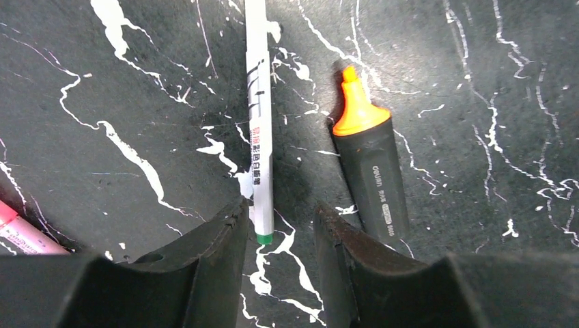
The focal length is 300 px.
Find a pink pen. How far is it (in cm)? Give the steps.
Pixel: (17, 231)
Endpoints: (18, 248), (34, 227)
Apparent size = √((34 − 18)² + (248 − 227)²) = 26 px
Actual size ≈ 1.3 cm
Depth = focal length × actual size / apparent size = 300 × 1.3 / 26 = 15.0 cm
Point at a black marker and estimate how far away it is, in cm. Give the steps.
Pixel: (372, 174)
Endpoints: (339, 159), (396, 150)
Apparent size = √((396 − 339)² + (159 − 150)²) = 58 px
Actual size ≈ 2.7 cm
Depth = focal length × actual size / apparent size = 300 × 2.7 / 58 = 14.0 cm
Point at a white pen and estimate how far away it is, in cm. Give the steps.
Pixel: (258, 103)
Endpoints: (249, 122), (271, 122)
Apparent size = 271 − 249 = 22 px
Actual size ≈ 1.0 cm
Depth = focal length × actual size / apparent size = 300 × 1.0 / 22 = 13.6 cm
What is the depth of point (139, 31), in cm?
12.4
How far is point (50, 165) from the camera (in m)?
0.15
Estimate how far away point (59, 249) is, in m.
0.16
